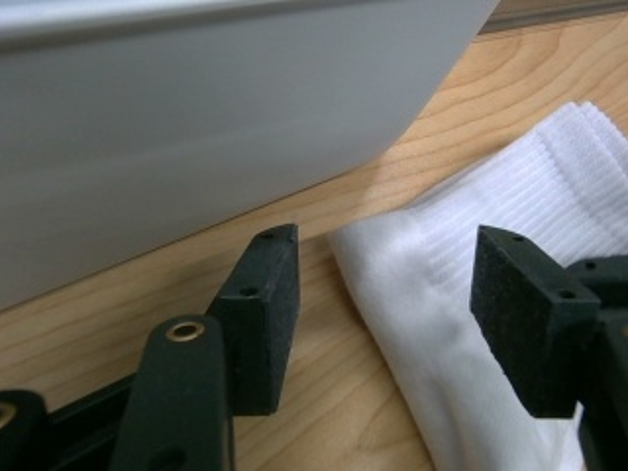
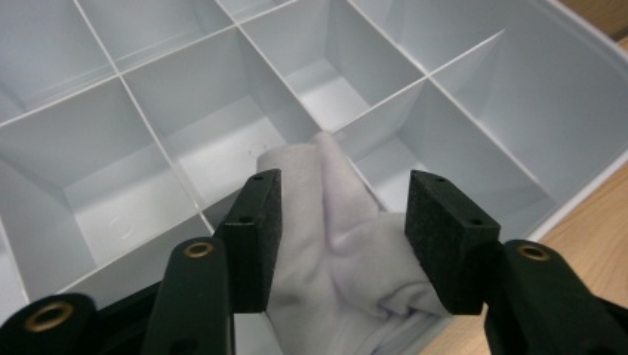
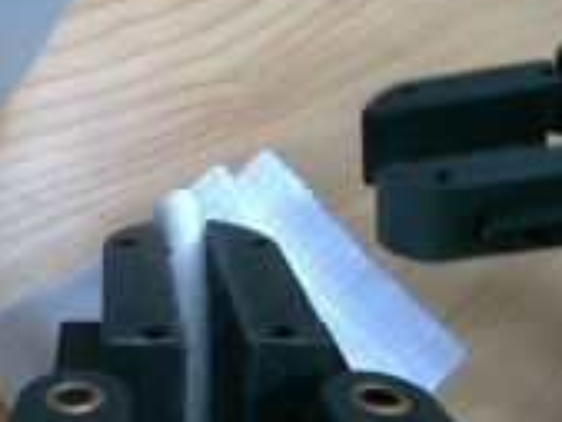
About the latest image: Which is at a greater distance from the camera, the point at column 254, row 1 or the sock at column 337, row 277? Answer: The point at column 254, row 1
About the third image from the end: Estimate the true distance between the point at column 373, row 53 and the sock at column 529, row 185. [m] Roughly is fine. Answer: Around 0.11 metres
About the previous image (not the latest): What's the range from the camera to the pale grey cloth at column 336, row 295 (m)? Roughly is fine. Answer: Around 0.11 metres
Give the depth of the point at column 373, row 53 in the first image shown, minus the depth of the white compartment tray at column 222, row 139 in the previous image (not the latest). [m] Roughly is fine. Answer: -0.11 metres
